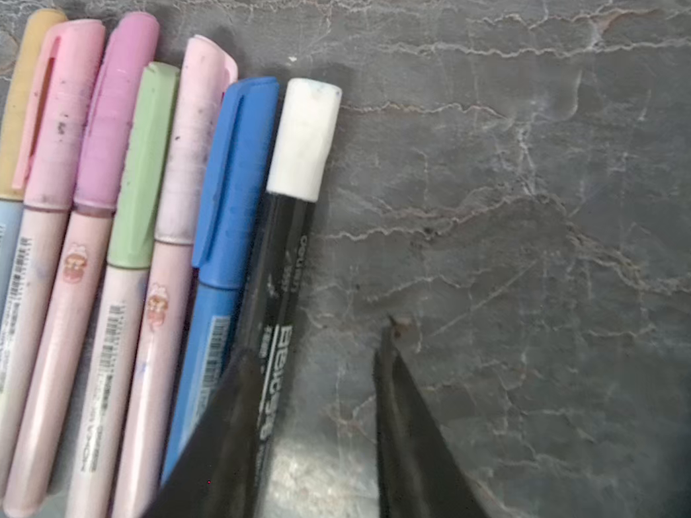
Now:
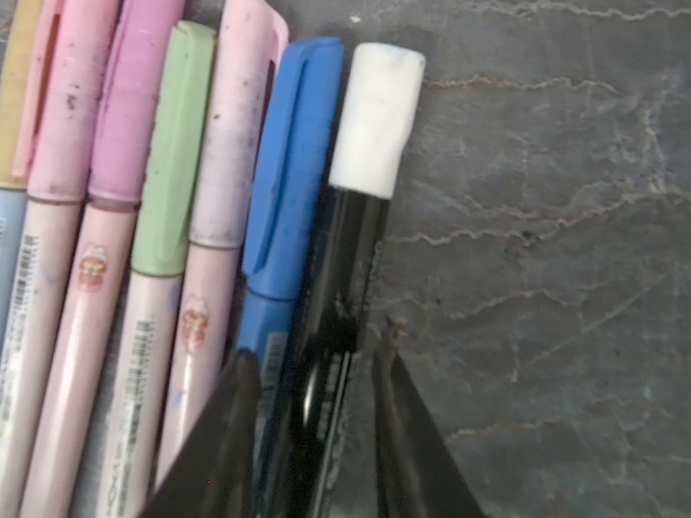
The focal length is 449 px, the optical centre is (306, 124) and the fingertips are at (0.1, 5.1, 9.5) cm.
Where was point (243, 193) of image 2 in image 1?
[197, 200]
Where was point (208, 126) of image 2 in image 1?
[170, 146]
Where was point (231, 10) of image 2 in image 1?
[190, 53]
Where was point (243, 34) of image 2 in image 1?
[200, 72]
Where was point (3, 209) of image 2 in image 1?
[3, 216]
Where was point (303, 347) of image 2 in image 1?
[247, 327]
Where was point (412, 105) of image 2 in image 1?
[331, 127]
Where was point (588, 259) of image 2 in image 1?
[476, 249]
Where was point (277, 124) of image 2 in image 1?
[219, 147]
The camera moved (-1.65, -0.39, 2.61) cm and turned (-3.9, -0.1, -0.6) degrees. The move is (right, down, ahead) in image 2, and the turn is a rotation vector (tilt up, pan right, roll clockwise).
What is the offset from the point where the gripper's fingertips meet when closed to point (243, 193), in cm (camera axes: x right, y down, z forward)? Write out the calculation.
Same point in image 1: (197, 200)
Lens distortion: small
Corrected for the turn = (197, 200) rotated by (3.9, 0.1, 0.6) degrees = (198, 168)
Shift in x = 198 - 243 = -45 px
Pixels from centre = 198 - 306 = -108 px
Depth = (focal length * move right - pixels from centre * move ahead) / shift = (449 * (-1.65) - (-108) * 2.61) / (-45) = (-740.85 - (-281.88)) / (-45) = -458.97 / (-45) = 10.2 cm
Right of the camera = (x - centre x) * depth / focal length = (243 - 306) * 10.2 / 449 = -1.4 cm
Down from the camera = (y - centre y) * depth / focal length = (193 - 124) * 10.2 / 449 = 1.6 cm
From the fingertips = (right, down, depth) - fingertips = (-1.4, 1.6, 10.2) - (0.1, 5.1, 9.5) = (-1.5, -3.5, 0.7) cm
Between the fingers? no
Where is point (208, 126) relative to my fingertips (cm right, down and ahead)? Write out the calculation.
Same point in image 1: (170, 146)
Lens distortion: small
Corrected for the turn = (170, 146) rotated by (3.9, 0.1, 0.6) degrees = (171, 114)
Shift in x = 171 - 208 = -37 px
Pixels from centre = 171 - 306 = -135 px
Depth = (focal length * move right - pixels from centre * move ahead) / shift = (449 * (-1.65) - (-135) * 2.61) / (-37) = (-740.85 - (-352.35)) / (-37) = -388.5 / (-37) = 10.5 cm
Right of the camera = (x - centre x) * depth / focal length = (208 - 306) * 10.5 / 449 = -2.3 cm
Down from the camera = (y - centre y) * depth / focal length = (126 - 124) * 10.5 / 449 = 0.0 cm
From the fingertips = (right, down, depth) - fingertips = (-2.3, 0.0, 10.5) - (0.1, 5.1, 9.5) = (-2.4, -5.1, 1.0) cm
Between the fingers? no
